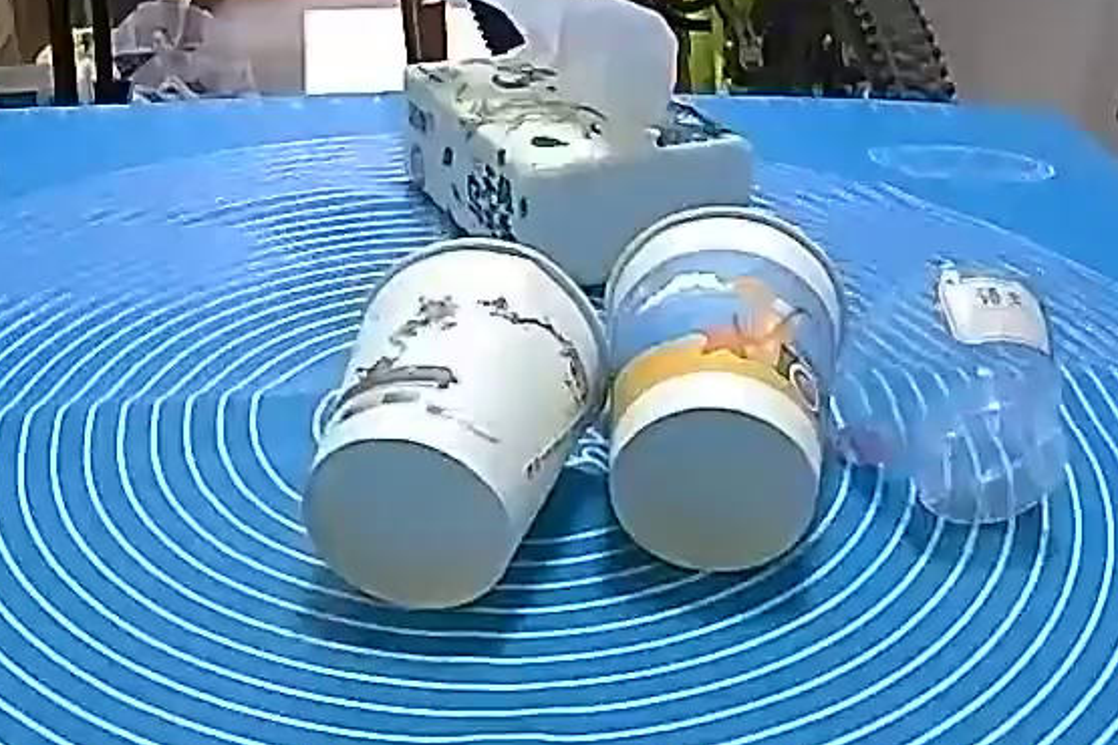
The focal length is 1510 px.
(1) Find the blue-and-orange paper cup and give the pixel.
Solution: <726, 399>
(2) At which pixel can you see a white paper cup, and how far away, in cm?
Solution: <444, 439>, 33.5 cm
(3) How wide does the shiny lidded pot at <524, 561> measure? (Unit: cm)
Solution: I can't spot any shiny lidded pot.
